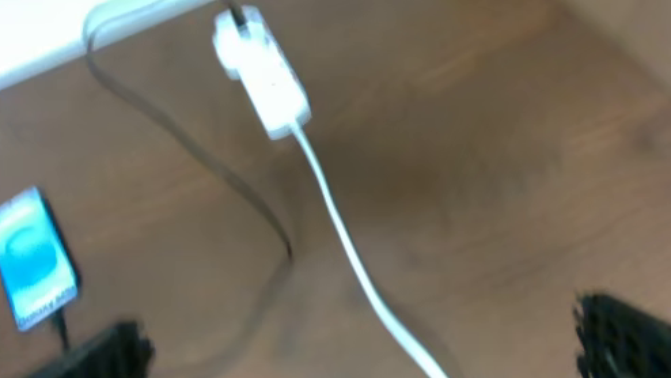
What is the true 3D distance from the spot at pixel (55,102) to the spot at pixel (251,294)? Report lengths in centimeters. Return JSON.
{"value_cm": 43.3}

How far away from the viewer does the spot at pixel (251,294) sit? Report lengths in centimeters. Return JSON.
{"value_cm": 48.7}

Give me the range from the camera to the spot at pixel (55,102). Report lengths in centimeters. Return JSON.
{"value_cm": 64.9}

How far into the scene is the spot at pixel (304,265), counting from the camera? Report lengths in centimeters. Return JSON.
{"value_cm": 49.5}

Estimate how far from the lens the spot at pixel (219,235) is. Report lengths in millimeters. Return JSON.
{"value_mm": 523}

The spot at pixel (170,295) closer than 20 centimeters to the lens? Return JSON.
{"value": false}

